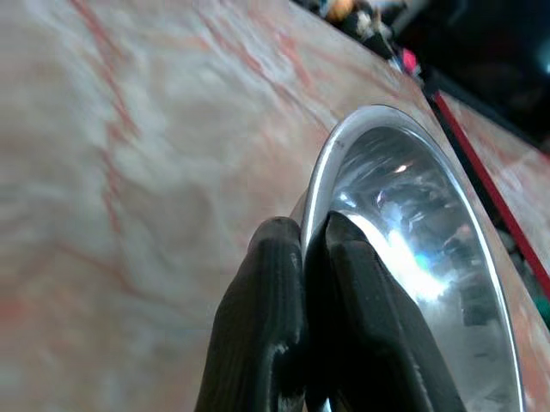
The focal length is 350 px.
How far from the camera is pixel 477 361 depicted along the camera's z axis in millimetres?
191

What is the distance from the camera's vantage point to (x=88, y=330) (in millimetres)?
177

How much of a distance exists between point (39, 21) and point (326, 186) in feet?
1.06

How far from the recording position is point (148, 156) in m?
0.26

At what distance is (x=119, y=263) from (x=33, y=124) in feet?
0.37

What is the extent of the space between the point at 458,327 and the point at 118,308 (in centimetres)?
19.1

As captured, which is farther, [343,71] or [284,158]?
[343,71]

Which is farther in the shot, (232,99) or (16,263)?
(232,99)

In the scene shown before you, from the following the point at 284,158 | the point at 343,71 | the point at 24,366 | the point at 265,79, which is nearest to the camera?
the point at 24,366

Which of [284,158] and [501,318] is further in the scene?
[284,158]

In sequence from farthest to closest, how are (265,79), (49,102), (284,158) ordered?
1. (265,79)
2. (284,158)
3. (49,102)

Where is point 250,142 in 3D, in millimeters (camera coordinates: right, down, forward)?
(-27, -63, 340)

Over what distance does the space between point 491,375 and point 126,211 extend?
0.23 m

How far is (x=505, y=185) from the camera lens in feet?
2.41

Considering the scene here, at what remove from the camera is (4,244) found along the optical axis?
17.9cm

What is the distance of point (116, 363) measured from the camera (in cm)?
17.5

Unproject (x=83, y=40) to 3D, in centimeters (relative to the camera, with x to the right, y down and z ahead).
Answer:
(-16.8, -14.5, 30.1)

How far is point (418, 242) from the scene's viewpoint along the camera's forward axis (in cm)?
19.8

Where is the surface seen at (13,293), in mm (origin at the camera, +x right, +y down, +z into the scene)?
(-128, 42, 169)

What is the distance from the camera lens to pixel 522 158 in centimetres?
98.3

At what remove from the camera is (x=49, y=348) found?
0.16 metres

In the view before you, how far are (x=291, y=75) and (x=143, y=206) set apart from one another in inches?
12.55

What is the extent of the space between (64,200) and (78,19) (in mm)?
205
